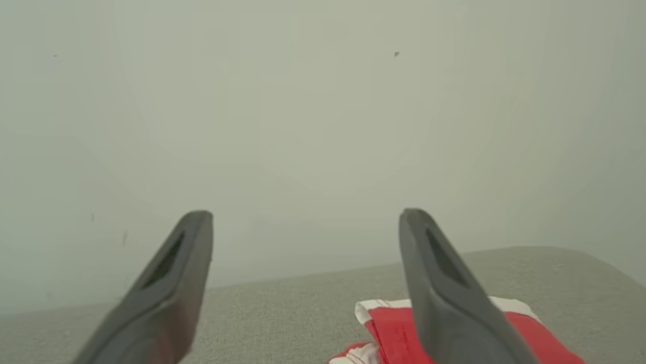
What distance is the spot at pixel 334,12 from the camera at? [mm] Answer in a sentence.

The distance between the lens and the spot at pixel 334,12 is 554 mm.

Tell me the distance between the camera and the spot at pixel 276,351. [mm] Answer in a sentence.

Measured from the camera, the spot at pixel 276,351 is 362 mm away.

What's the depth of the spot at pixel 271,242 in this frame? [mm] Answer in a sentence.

From the viewpoint of this photo, the spot at pixel 271,242 is 636 mm away.

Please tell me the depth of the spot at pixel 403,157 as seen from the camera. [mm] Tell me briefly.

The depth of the spot at pixel 403,157 is 620 mm.

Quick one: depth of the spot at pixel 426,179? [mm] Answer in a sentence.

The distance between the lens and the spot at pixel 426,179 is 634 mm.

